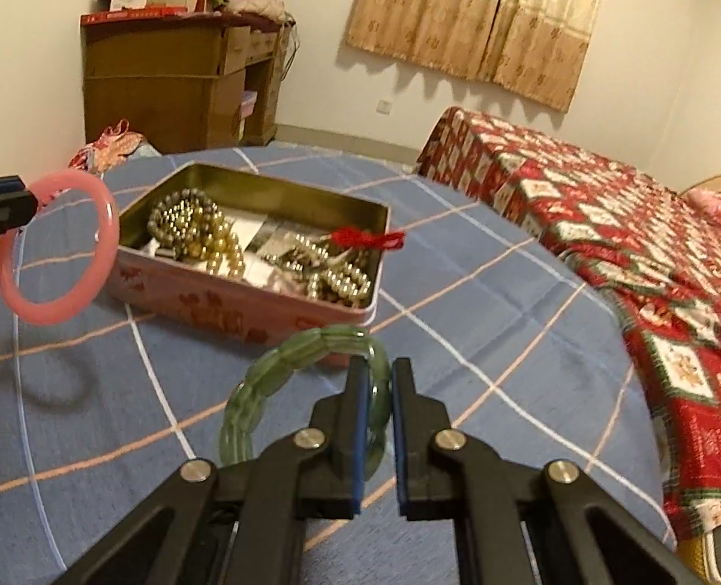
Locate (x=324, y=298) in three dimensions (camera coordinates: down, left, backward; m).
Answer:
(0.004, 0.024, -0.243)

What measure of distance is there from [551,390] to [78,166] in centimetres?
139.1

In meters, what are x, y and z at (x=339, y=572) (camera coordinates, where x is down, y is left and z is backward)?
(0.127, 0.011, -0.131)

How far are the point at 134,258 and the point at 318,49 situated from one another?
2230mm

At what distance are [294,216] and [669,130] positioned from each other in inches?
122.51

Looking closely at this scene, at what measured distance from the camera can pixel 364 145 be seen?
228.4 centimetres

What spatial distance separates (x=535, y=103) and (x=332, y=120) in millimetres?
1382

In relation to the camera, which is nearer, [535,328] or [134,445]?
[134,445]

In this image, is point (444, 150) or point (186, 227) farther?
point (444, 150)

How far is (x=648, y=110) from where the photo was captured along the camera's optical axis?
1887mm

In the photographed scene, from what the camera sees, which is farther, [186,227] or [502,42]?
[502,42]

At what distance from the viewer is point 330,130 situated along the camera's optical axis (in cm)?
225.1

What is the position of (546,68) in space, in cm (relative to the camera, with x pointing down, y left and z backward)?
(-141.8, -117.4, -180.1)

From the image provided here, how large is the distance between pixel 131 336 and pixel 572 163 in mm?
1262

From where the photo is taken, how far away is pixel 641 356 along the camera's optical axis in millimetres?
323

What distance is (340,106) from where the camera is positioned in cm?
214.0

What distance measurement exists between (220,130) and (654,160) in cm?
301.8

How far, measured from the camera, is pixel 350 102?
2122 millimetres

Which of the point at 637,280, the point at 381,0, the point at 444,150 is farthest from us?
the point at 381,0

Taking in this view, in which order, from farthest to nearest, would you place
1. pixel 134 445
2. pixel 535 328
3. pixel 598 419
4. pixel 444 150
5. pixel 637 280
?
1. pixel 444 150
2. pixel 637 280
3. pixel 535 328
4. pixel 598 419
5. pixel 134 445

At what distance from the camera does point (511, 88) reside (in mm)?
1905

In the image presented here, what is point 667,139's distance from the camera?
1911 millimetres

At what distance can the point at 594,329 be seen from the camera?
11.69 inches
